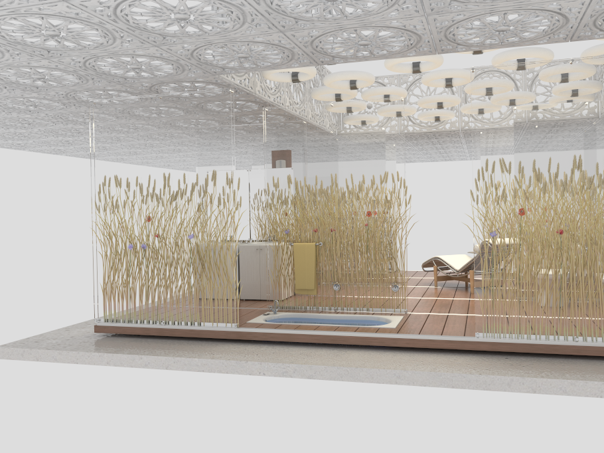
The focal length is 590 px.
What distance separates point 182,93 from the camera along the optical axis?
6521mm

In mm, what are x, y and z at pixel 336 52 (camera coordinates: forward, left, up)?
(5679, -338, 1689)

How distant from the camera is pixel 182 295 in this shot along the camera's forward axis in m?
6.60

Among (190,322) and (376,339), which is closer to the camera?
(376,339)

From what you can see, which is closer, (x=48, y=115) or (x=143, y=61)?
(x=143, y=61)

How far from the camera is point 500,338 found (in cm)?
561

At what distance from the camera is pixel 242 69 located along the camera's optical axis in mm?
6291

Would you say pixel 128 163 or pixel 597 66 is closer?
pixel 597 66

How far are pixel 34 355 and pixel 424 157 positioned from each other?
13193mm

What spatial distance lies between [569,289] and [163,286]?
4.22m

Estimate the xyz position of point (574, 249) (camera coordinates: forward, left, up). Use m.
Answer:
(5.40, -2.50, -0.21)

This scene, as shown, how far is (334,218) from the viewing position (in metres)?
7.34

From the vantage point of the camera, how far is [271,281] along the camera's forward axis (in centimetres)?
761

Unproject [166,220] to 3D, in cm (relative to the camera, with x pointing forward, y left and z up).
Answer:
(663, 153, 7)

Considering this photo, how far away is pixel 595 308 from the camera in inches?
211

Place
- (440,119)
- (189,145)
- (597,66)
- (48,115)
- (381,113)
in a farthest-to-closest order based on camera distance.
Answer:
(440,119) → (48,115) → (381,113) → (189,145) → (597,66)

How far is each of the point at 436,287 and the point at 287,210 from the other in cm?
320

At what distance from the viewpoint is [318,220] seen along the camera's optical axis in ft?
24.3

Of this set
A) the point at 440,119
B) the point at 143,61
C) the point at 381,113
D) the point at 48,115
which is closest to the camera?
the point at 143,61

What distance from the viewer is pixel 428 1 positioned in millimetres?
4339

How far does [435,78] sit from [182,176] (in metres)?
3.67

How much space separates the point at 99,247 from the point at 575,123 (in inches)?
207

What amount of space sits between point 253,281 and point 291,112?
2493mm
